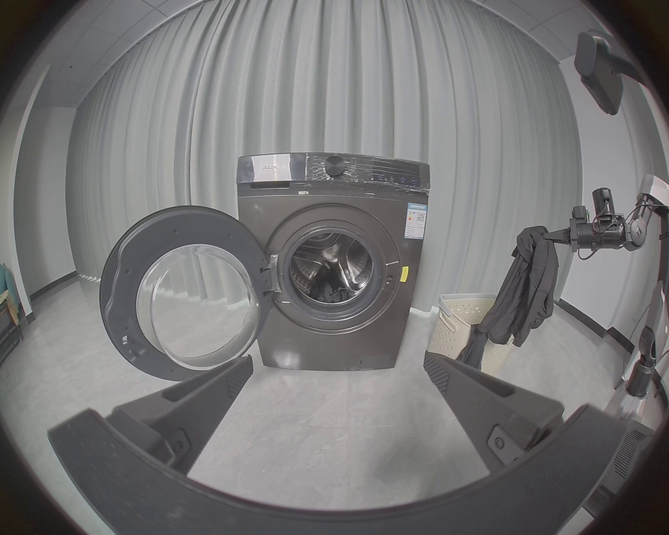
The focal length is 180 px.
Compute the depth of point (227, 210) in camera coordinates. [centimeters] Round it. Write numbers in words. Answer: One hundred one centimetres.
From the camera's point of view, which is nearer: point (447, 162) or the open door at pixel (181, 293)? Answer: Point (447, 162).
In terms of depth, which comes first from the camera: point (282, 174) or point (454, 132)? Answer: Point (282, 174).
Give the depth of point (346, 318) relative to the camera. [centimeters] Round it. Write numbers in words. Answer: Sixty-four centimetres.
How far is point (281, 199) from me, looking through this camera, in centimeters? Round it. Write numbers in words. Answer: Fifty centimetres.
